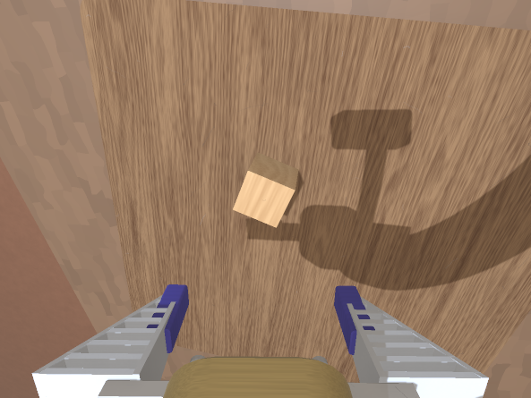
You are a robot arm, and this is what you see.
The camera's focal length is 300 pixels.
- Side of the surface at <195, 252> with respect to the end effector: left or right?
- Left
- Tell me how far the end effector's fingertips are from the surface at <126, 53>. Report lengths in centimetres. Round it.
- Around 21 centimetres
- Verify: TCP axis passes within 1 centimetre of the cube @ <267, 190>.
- No
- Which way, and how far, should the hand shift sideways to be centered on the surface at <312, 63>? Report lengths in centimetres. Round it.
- Right by 4 centimetres
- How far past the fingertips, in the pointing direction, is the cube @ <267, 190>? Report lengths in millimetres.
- Around 93 millimetres
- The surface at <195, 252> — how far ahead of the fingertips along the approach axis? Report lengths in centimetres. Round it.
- Around 16 centimetres
